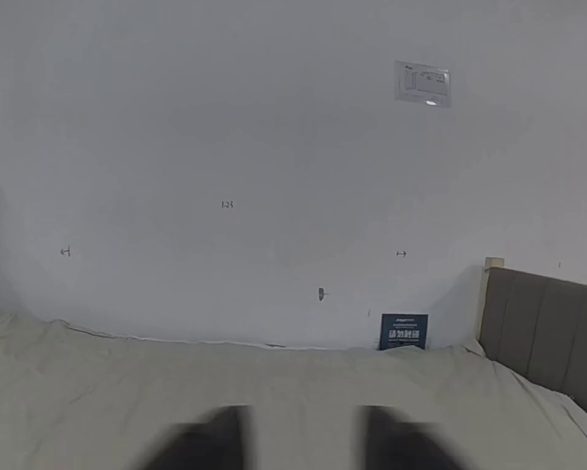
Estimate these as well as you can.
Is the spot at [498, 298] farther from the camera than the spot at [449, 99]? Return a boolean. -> false
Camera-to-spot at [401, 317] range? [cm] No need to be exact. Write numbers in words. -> one hundred seventeen centimetres
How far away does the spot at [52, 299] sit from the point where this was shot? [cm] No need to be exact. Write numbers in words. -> one hundred fifteen centimetres
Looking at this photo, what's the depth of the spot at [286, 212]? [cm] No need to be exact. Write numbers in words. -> one hundred seventeen centimetres
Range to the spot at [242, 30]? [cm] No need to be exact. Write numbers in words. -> one hundred sixteen centimetres
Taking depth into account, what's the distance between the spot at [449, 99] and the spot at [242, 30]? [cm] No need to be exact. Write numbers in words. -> eighty-one centimetres
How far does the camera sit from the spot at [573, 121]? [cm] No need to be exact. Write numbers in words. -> one hundred seventeen centimetres
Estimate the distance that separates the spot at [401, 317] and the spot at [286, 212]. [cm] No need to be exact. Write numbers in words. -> fifty-four centimetres
